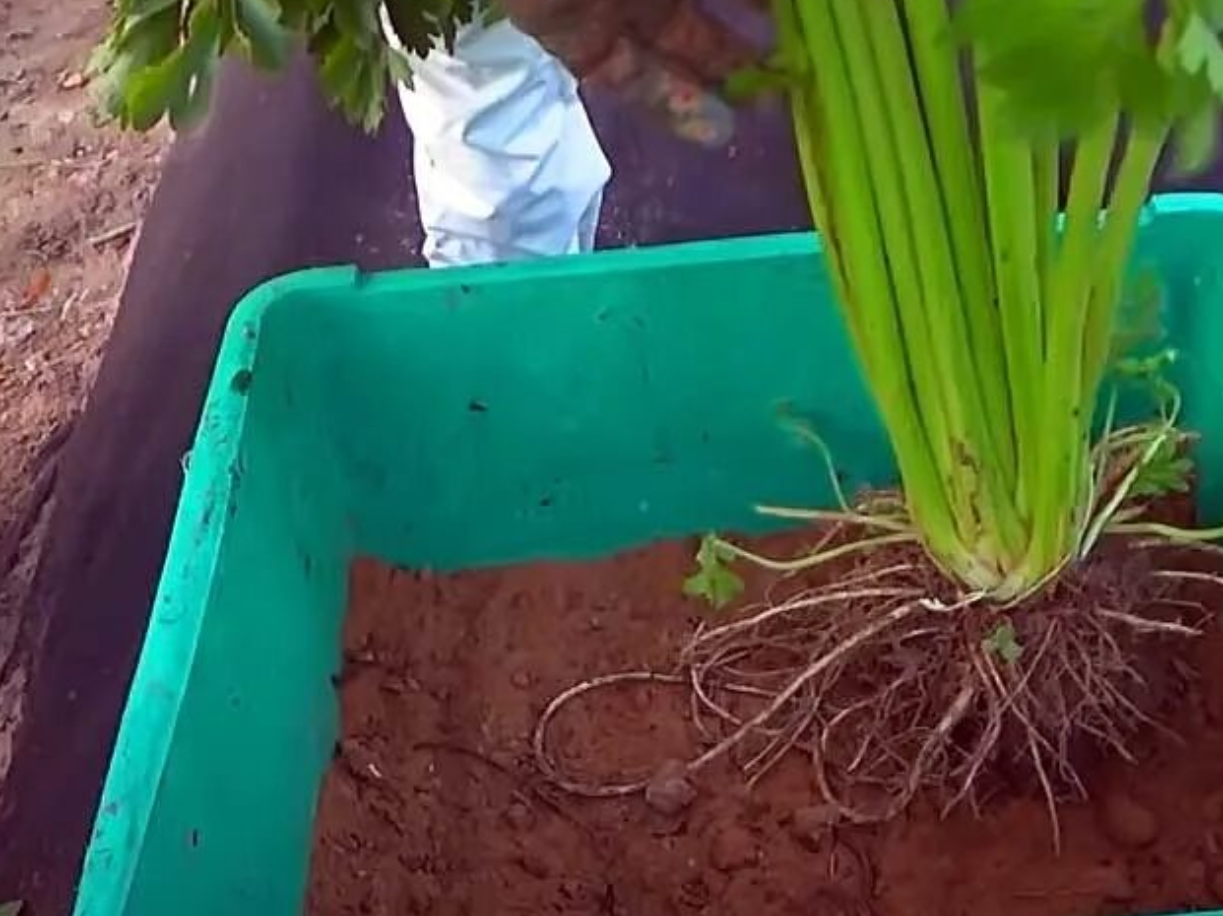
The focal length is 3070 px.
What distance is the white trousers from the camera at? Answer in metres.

Estimated at 1.88 m.

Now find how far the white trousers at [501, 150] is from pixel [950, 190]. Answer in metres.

Just about 0.60 m.

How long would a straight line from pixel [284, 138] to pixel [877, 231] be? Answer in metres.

Around 1.02 m, point to point.

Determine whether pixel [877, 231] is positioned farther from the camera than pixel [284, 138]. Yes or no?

No.

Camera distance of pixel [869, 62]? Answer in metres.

About 1.28 m from the camera.

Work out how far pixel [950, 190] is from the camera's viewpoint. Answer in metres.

The depth is 1.32 m.

